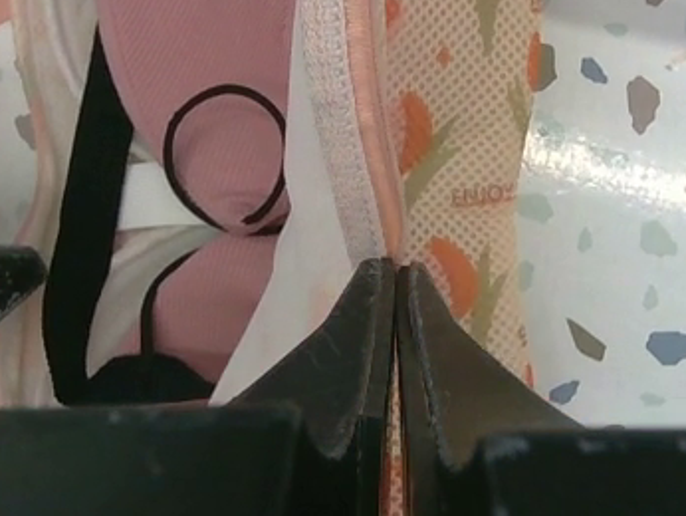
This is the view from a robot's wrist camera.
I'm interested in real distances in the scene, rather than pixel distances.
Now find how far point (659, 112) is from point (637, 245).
~1.9 inches
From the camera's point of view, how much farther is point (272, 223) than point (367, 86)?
~4.6 inches
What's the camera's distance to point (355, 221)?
~5.7 inches
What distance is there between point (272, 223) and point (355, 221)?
~4.2 inches
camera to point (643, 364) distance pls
~10.8 inches
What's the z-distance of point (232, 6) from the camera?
~9.7 inches
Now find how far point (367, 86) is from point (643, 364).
~7.4 inches
